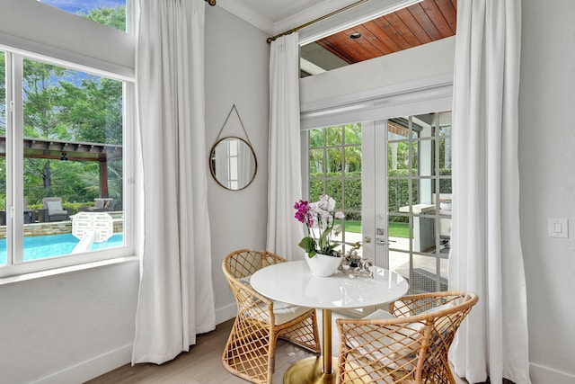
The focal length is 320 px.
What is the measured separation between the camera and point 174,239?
2338mm

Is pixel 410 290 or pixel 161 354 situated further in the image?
pixel 410 290

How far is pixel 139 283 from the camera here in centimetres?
231

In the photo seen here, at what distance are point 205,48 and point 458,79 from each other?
6.69ft

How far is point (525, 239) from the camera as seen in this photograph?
204 cm

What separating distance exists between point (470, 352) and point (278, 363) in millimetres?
1261

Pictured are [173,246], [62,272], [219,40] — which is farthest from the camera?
[219,40]

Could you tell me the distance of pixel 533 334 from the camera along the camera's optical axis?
2014 millimetres

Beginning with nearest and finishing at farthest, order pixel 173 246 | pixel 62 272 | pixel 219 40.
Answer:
pixel 62 272
pixel 173 246
pixel 219 40

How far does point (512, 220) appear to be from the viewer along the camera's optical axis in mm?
1979

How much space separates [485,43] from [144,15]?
2.31m

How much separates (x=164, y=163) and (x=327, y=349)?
66.7 inches

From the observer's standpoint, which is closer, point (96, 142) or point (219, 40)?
point (96, 142)

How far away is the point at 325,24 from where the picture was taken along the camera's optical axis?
9.64 ft

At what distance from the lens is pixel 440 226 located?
2.48 m

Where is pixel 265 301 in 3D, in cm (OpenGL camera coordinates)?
(-13, -63, -183)

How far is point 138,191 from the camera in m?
2.36

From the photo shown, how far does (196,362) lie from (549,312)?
2.33m

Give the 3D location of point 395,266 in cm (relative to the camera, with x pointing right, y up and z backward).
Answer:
(92, -63, -270)

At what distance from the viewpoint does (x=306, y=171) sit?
10.8 ft

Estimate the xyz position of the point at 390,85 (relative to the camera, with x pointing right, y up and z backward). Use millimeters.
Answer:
(841, 866, -2600)

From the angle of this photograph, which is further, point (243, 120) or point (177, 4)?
point (243, 120)

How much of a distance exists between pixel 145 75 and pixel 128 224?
1.08 m
